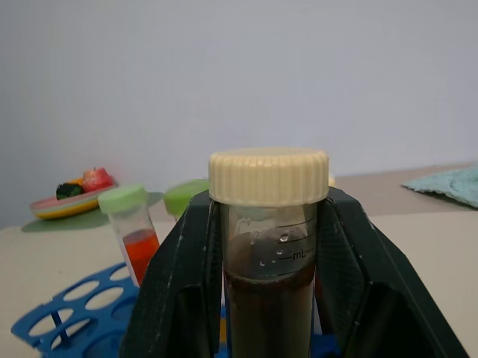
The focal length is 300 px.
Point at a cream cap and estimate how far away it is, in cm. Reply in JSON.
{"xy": [251, 177], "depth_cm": 7.1}
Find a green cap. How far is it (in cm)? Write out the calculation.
Location: (120, 199)
Opposite edges: (99, 206), (145, 191)
Apparent span = √((145 − 99)² + (206 − 191)²) = 48 px
Actual span ≈ 3.5 cm
Depth = focal length × actual span / apparent span = 300 × 3.5 / 48 = 21.9 cm
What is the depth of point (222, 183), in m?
0.08
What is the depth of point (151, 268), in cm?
6.3
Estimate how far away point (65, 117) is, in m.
0.81
